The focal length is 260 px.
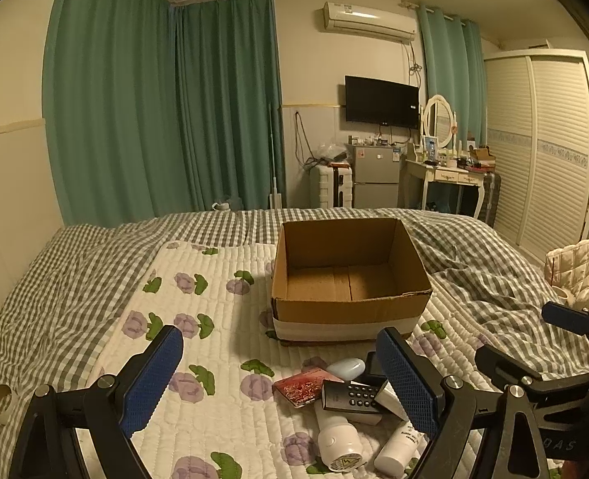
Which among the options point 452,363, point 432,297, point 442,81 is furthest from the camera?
point 442,81

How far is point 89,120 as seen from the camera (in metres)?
0.850

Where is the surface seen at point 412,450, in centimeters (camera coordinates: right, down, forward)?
(13.1, 21.8, 17.8)

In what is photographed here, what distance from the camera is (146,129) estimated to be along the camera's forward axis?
1.401 m

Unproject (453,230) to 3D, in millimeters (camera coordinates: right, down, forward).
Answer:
(366, -27, 504)

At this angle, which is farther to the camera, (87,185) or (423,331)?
(87,185)

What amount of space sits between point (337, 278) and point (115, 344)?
15.56 inches

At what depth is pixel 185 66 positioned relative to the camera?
1.825 m

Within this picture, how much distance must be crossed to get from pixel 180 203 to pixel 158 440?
2167 mm

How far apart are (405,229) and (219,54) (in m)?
2.388

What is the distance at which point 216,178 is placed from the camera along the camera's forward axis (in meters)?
2.299

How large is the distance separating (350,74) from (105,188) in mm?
2144

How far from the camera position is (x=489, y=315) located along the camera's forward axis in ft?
0.983

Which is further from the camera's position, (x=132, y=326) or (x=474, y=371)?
(x=132, y=326)

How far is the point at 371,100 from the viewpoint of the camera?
198.8cm

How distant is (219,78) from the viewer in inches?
76.44

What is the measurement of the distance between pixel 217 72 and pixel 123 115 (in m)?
1.187

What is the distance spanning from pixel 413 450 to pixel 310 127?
7.595 ft

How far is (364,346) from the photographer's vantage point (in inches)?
14.41

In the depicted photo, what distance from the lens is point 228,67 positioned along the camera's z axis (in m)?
1.923

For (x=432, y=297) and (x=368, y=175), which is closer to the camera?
(x=432, y=297)

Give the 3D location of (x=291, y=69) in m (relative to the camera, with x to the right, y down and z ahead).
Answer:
(-0.004, -1.547, 1.939)

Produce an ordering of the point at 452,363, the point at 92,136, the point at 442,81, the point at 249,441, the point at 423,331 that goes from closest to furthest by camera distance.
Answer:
the point at 249,441, the point at 452,363, the point at 423,331, the point at 92,136, the point at 442,81
